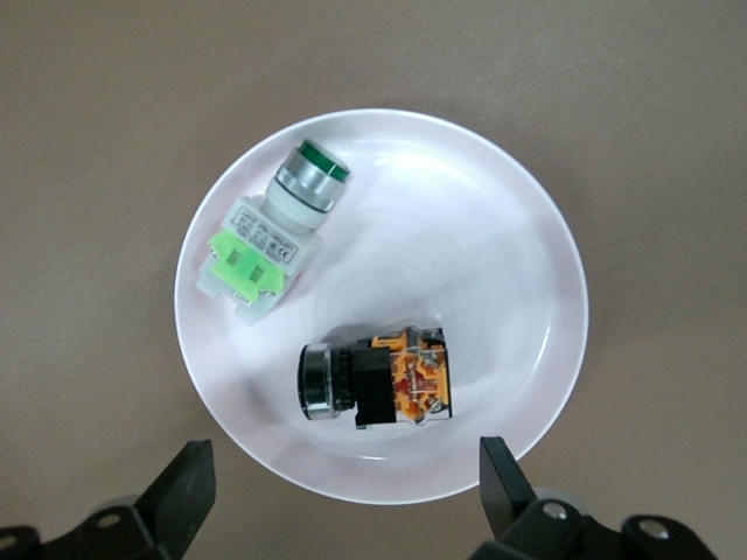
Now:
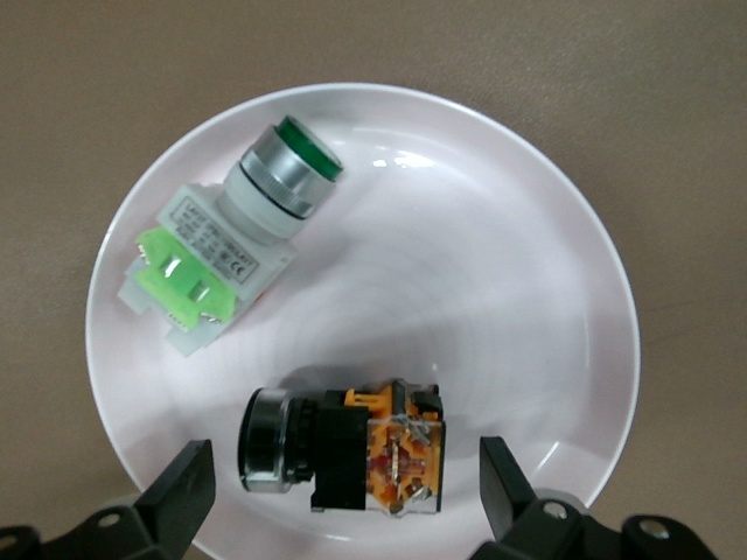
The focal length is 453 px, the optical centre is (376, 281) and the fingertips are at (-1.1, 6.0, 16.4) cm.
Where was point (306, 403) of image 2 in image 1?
[343, 350]
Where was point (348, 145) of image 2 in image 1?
[352, 154]
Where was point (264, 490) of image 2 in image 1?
[321, 418]
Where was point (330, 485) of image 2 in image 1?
[368, 408]
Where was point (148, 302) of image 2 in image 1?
[219, 288]
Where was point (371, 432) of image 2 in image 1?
[393, 362]
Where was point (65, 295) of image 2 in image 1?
[152, 295]
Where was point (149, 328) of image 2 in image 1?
[219, 309]
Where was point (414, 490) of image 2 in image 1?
[431, 403]
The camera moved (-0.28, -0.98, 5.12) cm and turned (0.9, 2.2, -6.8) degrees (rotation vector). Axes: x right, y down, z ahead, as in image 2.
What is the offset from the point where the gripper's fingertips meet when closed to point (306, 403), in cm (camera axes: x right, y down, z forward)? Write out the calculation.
Match in image 1: (343, 350)
Lens distortion: small
Without the rotation = (343, 350) rotated by (-0.9, -2.2, 6.8) degrees = (317, 352)
Shift in y = 352 - 403 = -51 px
Pixels from centre = 352 - 281 = 71 px
Depth = (focal length * move down - pixels from centre * move ahead) / shift = (453 * (-0.98) - 71 * 5.12) / (-51) = (-443.94 - 363.52) / (-51) = -807.46 / (-51) = 15.8 cm
Right of the camera = (x - centre x) * depth / focal length = (306 - 376) * 15.8 / 453 = -2.4 cm
Down from the camera = (y - centre y) * depth / focal length = (403 - 281) * 15.8 / 453 = 4.3 cm
From the fingertips = (right, down, depth) - fingertips = (-2.4, 4.3, 15.8) - (-1.1, 6.0, 16.4) = (-1.3, -1.7, -0.6) cm
Between the fingers? maybe
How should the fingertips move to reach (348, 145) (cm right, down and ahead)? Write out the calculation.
Match in image 1: (352, 154)
Lens distortion: small
Without the rotation = (352, 154) rotated by (-0.9, -2.2, 6.8) degrees = (349, 158)
Shift in y = 158 - 145 = 13 px
Pixels from centre = 158 - 281 = -123 px
Depth = (focal length * move down - pixels from centre * move ahead) / shift = (453 * (-0.98) - (-123) * 5.12) / 13 = (-443.94 - (-629.76)) / 13 = 185.82 / 13 = 14.3 cm
Right of the camera = (x - centre x) * depth / focal length = (348 - 376) * 14.3 / 453 = -0.9 cm
Down from the camera = (y - centre y) * depth / focal length = (145 - 281) * 14.3 / 453 = -4.3 cm
From the fingertips = (right, down, depth) - fingertips = (-0.9, -4.3, 14.3) - (-1.1, 6.0, 16.4) = (0.2, -10.3, -2.1) cm
Between the fingers? no
